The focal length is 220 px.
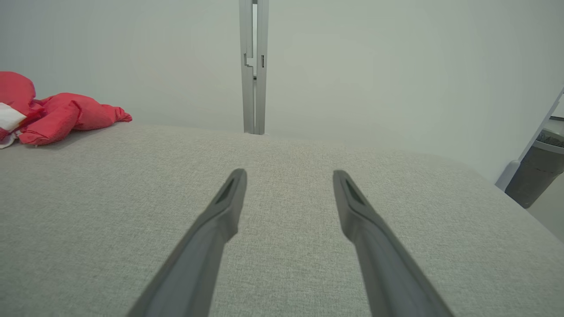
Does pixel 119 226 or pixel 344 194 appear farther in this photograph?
pixel 119 226

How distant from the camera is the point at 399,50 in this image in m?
0.629

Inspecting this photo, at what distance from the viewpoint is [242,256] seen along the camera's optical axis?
0.713ft

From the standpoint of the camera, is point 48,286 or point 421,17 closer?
point 48,286

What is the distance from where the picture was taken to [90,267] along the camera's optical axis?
7.75 inches

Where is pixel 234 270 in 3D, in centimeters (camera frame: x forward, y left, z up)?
(20.6, 4.5, -10.7)

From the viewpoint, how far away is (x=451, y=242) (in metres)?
0.251

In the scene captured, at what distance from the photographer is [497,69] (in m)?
0.631

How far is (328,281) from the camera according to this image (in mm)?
203

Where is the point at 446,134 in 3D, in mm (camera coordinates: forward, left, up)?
(742, -571, 82)

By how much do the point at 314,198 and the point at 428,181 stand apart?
0.215 meters

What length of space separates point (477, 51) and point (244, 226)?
81.9 cm

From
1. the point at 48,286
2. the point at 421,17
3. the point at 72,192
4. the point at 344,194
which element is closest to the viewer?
the point at 344,194

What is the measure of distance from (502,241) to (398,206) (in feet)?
0.418

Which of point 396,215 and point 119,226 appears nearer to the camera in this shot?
point 119,226

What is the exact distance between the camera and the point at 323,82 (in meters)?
0.689

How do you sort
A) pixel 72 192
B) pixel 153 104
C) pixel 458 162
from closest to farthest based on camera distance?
pixel 72 192 → pixel 458 162 → pixel 153 104

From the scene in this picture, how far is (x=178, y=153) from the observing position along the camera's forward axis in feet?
1.212

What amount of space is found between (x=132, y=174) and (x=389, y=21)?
0.716m

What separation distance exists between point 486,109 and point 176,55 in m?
1.021

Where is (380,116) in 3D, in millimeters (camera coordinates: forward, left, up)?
(730, -331, 139)

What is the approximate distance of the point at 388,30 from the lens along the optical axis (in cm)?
60.6

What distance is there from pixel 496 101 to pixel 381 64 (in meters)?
0.407
